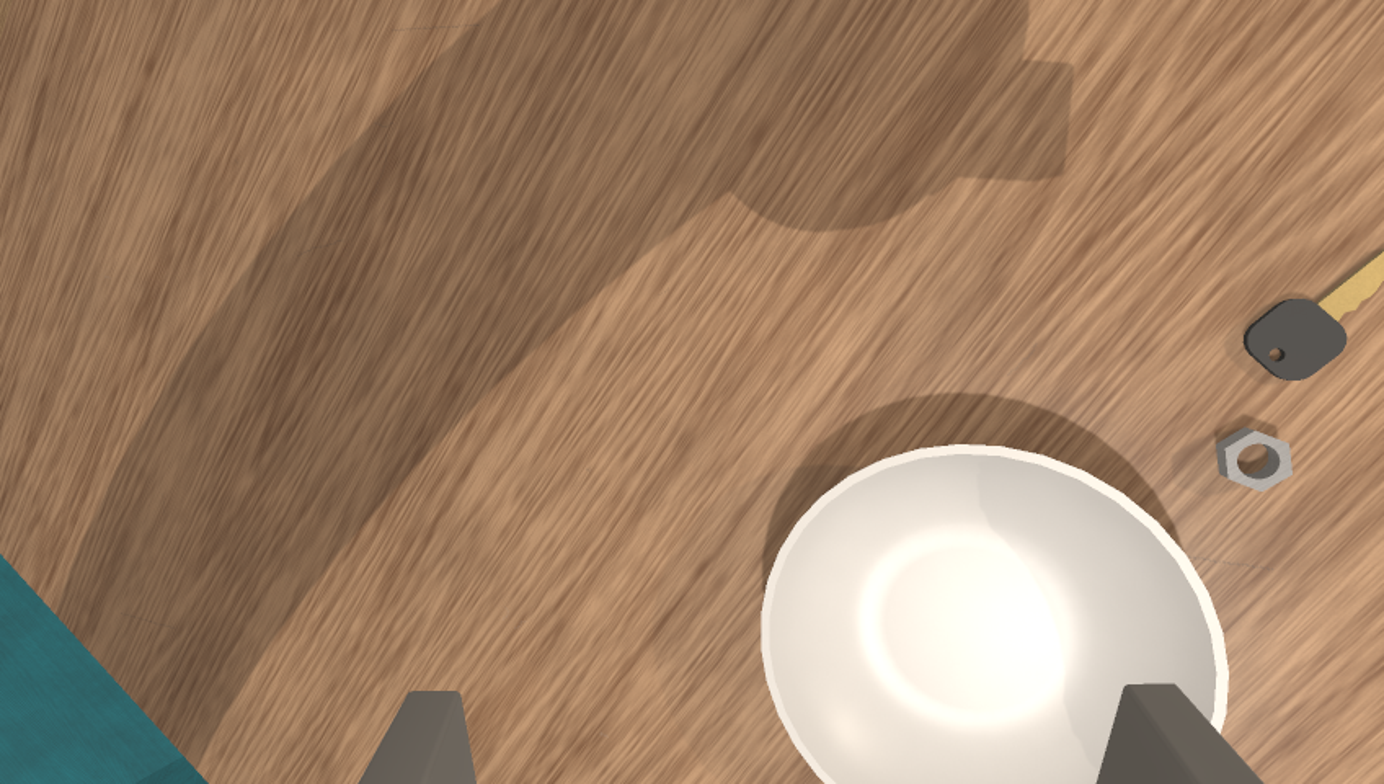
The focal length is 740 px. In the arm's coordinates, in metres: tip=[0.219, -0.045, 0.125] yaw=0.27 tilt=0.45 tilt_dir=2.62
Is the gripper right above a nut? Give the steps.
Nut: pixel (1268, 472)
Where the gripper would land: (893, 468)
Offset right in the image ≈ 0.107 m
Offset up in the image ≈ 0.000 m
Image right, in the arm's axes = (cos(yaw), sin(yaw)) = (cos(0.27), sin(0.27)) = (0.964, 0.267)
Image up, in the arm's axes = (-sin(yaw), cos(yaw)) = (-0.267, 0.964)
Move = offset right × image right + offset up × image up = 0.107 × (0.964, 0.267) + 0.000 × (-0.267, 0.964) = (0.103, 0.029) m
New position = tip + move = (0.219, -0.045) + (0.103, 0.029) = (0.322, -0.016) m
Length of the move = √(0.103² + 0.029²) = 0.107 m
Lined up (within 0.02 m)? 0.107 ≥ 0.02, so no
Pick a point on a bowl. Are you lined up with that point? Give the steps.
Bowl: pixel (978, 621)
Where the gripper would land: (893, 468)
Offset right in the image ≈ 0.027 m
Offset up in the image ≈ -0.056 m
Image right, in the arm's axes = (cos(yaw), sin(yaw)) = (cos(0.27), sin(0.27)) = (0.964, 0.267)
Image up, in the arm's axes = (-sin(yaw), cos(yaw)) = (-0.267, 0.964)
Move = offset right × image right + offset up × image up = 0.027 × (0.964, 0.267) + (-0.056) × (-0.267, 0.964) = (0.041, -0.047) m
New position = tip + move = (0.219, -0.045) + (0.041, -0.047) = (0.260, -0.092) m
Length of the move = √(0.041² + (-0.047)²) = 0.062 m
Lined up (within 0.02 m)? 0.062 ≥ 0.02, so no
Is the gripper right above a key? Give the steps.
Key: pixel (1311, 325)
Where the gripper would land: (893, 468)
Offset right in the image ≈ 0.116 m
Offset up in the image ≈ 0.044 m
Image right, in the arm's axes = (cos(yaw), sin(yaw)) = (cos(0.27), sin(0.27)) = (0.964, 0.267)
Image up, in the arm's axes = (-sin(yaw), cos(yaw)) = (-0.267, 0.964)
Move = offset right × image right + offset up × image up = 0.116 × (0.964, 0.267) + 0.044 × (-0.267, 0.964) = (0.100, 0.073) m
New position = tip + move = (0.219, -0.045) + (0.100, 0.073) = (0.319, 0.028) m
Length of the move = √(0.100² + 0.073²) = 0.124 m
Lined up (within 0.02 m)? 0.124 ≥ 0.02, so no
